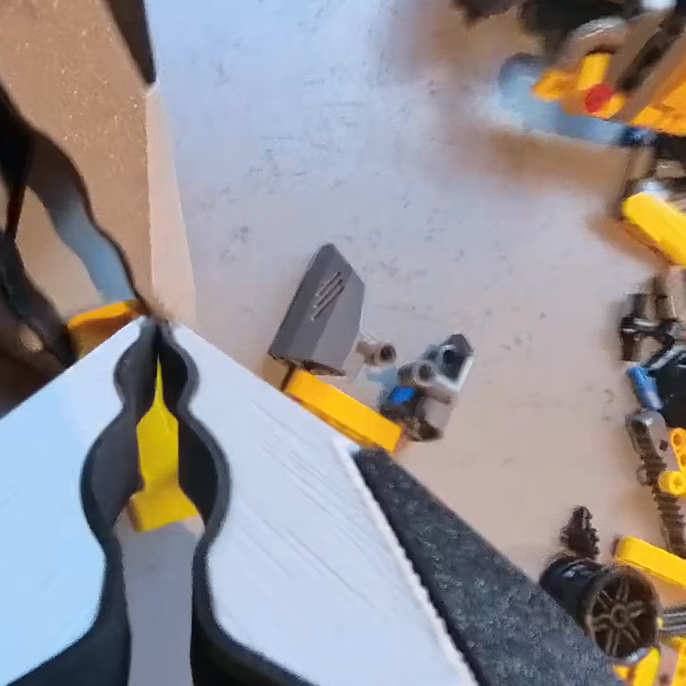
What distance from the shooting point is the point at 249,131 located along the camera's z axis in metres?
0.206

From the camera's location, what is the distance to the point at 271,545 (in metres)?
0.081

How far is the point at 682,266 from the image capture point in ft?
0.943

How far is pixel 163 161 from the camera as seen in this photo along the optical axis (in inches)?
5.52

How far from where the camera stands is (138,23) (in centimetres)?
12.4

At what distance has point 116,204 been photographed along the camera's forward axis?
13.7 cm
